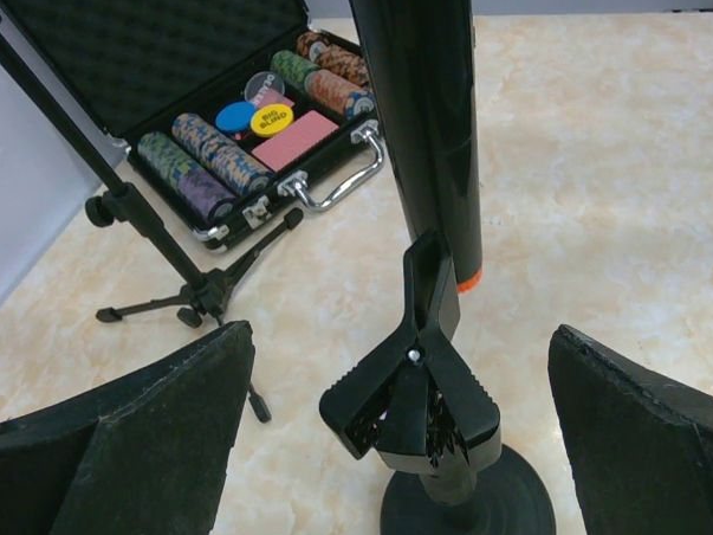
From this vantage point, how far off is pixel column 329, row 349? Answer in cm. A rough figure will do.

42

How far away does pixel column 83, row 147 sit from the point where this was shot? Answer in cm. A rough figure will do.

32

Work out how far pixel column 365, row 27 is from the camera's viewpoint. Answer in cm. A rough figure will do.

15

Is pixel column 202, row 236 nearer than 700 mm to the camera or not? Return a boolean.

True

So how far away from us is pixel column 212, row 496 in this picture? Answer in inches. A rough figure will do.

5

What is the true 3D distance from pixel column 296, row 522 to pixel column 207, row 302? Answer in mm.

187

